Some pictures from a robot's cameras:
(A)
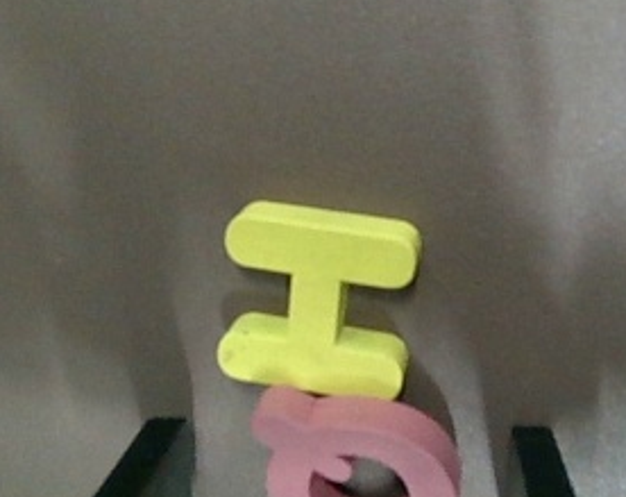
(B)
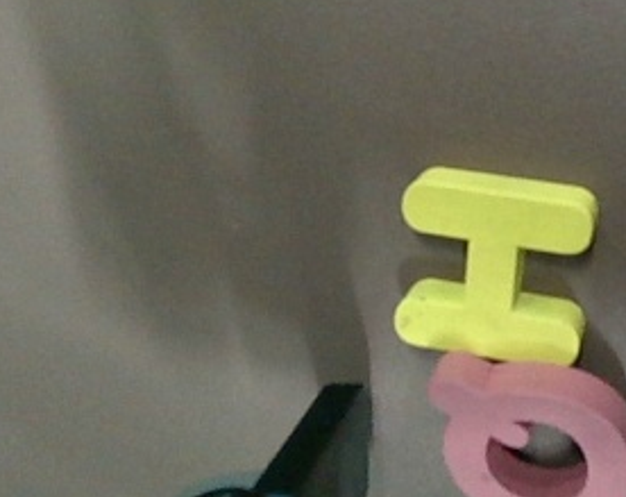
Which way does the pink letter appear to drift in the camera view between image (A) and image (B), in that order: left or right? right
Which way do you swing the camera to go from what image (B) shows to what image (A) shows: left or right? right
